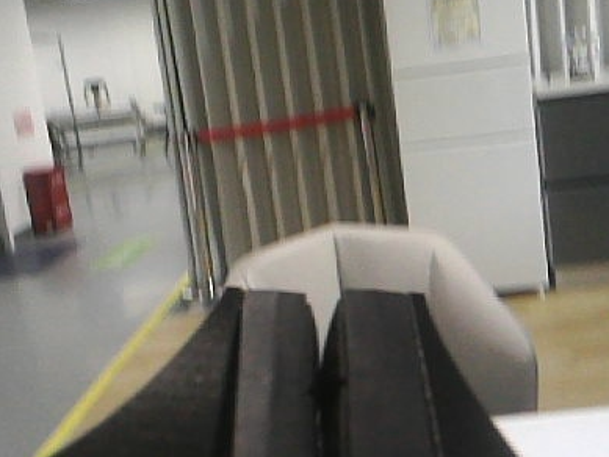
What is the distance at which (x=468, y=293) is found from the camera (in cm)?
113.7

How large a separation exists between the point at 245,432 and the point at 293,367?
0.014 metres

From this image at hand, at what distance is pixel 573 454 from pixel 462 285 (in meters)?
0.367

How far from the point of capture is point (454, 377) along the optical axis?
94mm

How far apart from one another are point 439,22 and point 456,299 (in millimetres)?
2250

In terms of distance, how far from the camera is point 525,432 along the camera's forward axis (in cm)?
86.4

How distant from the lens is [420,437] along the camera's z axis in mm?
83

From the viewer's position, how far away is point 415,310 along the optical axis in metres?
0.109

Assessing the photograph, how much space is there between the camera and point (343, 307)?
0.109 metres

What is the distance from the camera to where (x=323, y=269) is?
3.975 feet

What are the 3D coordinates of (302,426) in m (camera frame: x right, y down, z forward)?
(0.000, 0.022, 0.087)

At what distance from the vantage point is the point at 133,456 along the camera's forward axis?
77mm

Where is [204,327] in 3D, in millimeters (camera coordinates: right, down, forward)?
(-13, 13, 102)

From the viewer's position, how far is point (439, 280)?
3.817 ft

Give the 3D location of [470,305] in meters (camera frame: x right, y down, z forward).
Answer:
(0.243, 0.113, 1.129)
